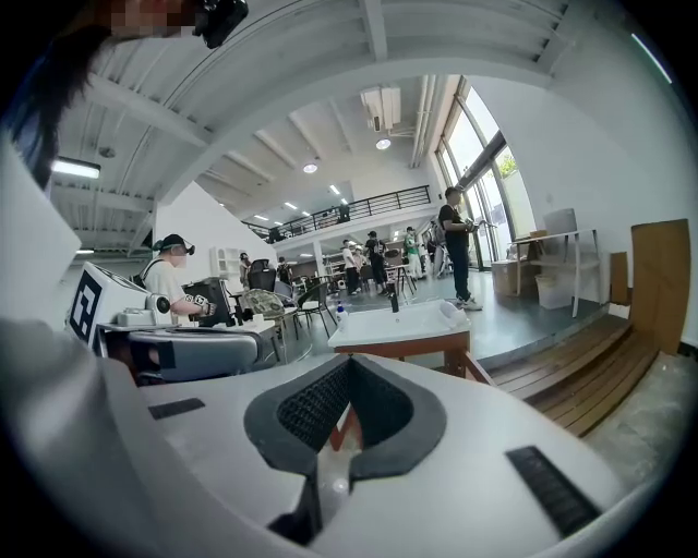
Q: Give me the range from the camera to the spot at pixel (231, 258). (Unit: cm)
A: The z-distance from the camera to the spot at pixel (231, 258) is 375.7 cm.
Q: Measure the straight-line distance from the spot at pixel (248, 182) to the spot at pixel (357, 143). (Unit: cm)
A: The distance from the spot at pixel (248, 182) to the spot at pixel (357, 143) is 480.6 cm.
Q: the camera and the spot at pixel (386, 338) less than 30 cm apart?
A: nope
